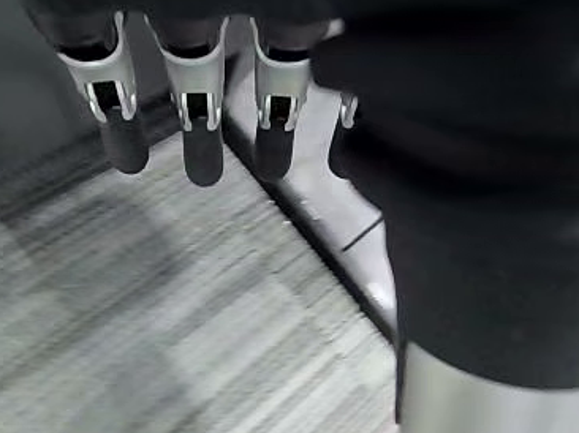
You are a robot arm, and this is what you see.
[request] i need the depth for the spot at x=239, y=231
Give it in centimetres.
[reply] 67.1
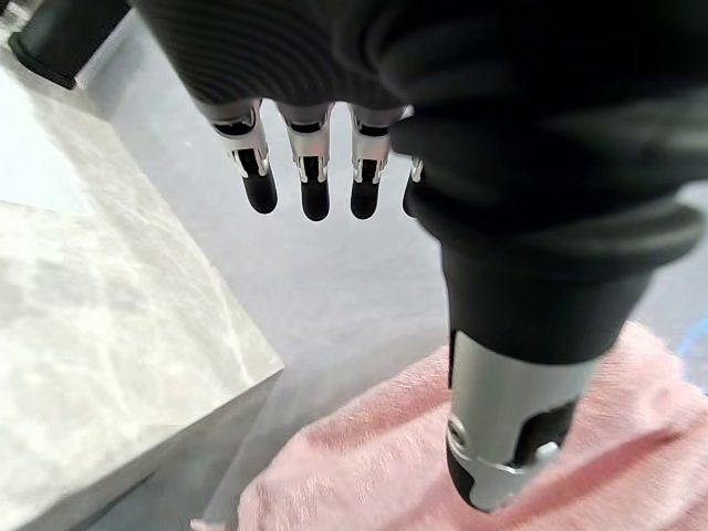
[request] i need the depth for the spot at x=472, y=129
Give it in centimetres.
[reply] 5.0
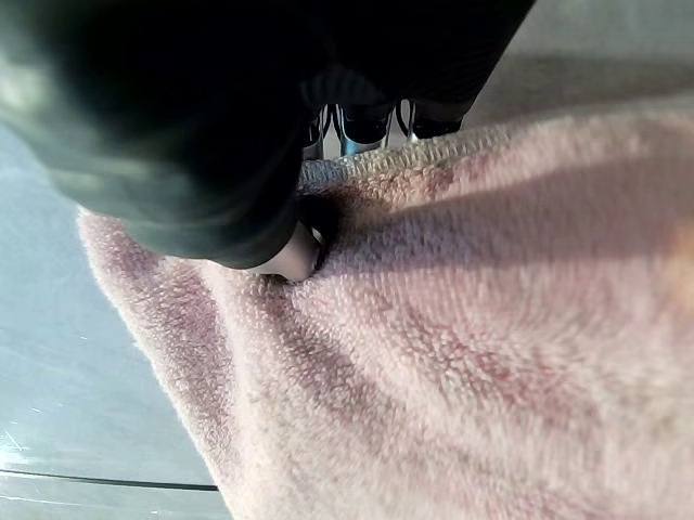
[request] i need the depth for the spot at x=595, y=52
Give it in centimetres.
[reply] 12.1
